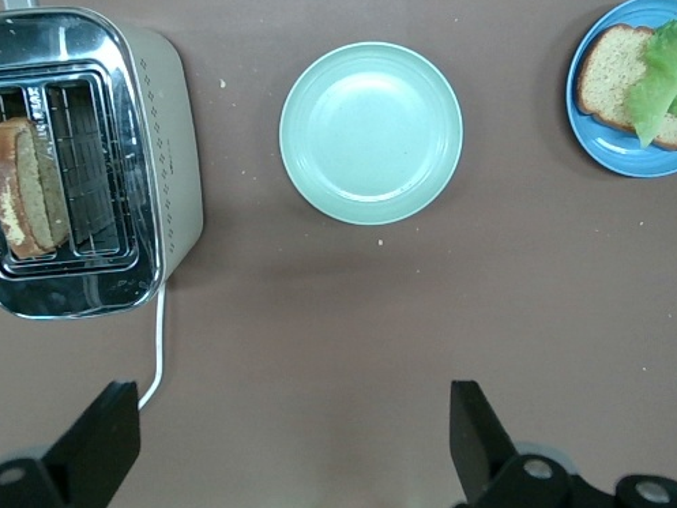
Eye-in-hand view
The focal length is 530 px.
Query: How far ahead of the fingertips is the toaster at (97, 83), measured along the gripper's pointing direction?
Options: 8.3 centimetres | 42.6 centimetres | 14.3 centimetres | 24.7 centimetres
Result: 24.7 centimetres
Query: How far must the end effector travel sideways and vertically to aim directly at the slice at (21, 166)?
Options: left: 21.2 centimetres and up: 6.2 centimetres | right: 21.2 centimetres and up: 6.2 centimetres | right: 21.2 centimetres and down: 6.2 centimetres | left: 21.2 centimetres and down: 6.2 centimetres
Result: left: 21.2 centimetres and up: 6.2 centimetres
Query: which way to nudge the arm for the toaster at (97, 83), left or right
Options: right | left
Result: left
Query: The toaster at (97, 83) relative to the end effector axis, up/down, as seen from the wrist camera?
Options: up: 12.4 centimetres | down: 12.4 centimetres
Result: up: 12.4 centimetres
Query: What's the along-axis gap between the gripper tips and the slice at (21, 166)?
Options: 15.6 centimetres | 30.7 centimetres | 21.9 centimetres
Result: 21.9 centimetres
